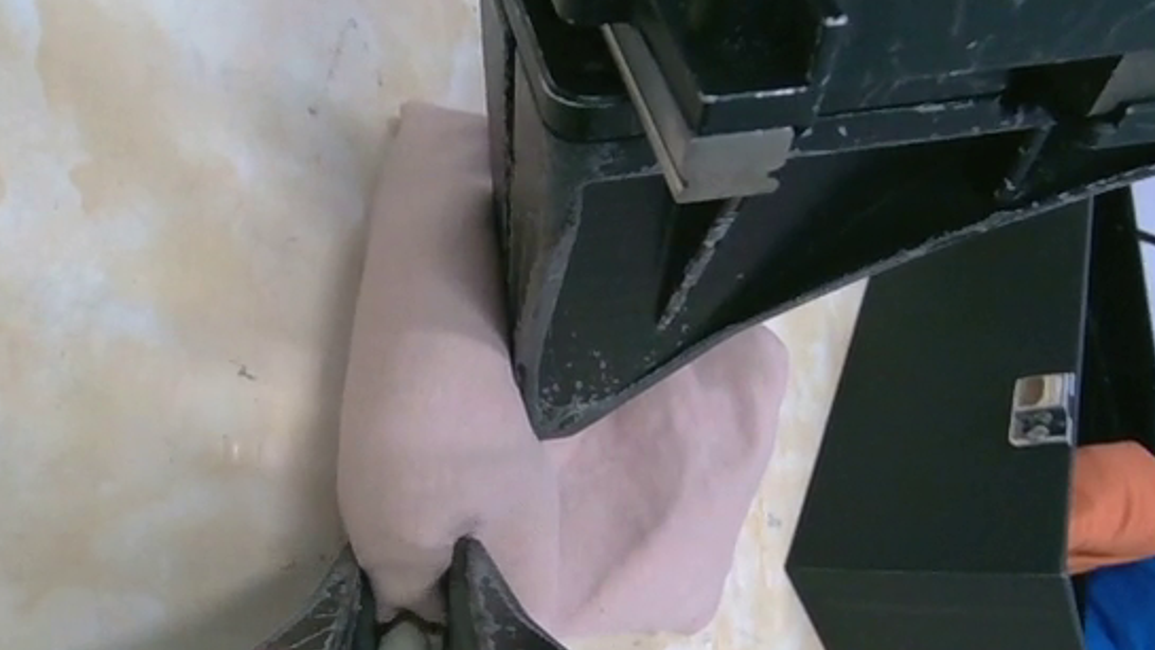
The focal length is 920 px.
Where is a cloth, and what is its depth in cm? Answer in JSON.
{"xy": [1124, 504], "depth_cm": 38.8}
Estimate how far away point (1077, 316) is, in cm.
30.0
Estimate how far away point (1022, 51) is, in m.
0.078
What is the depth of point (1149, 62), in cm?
8.4
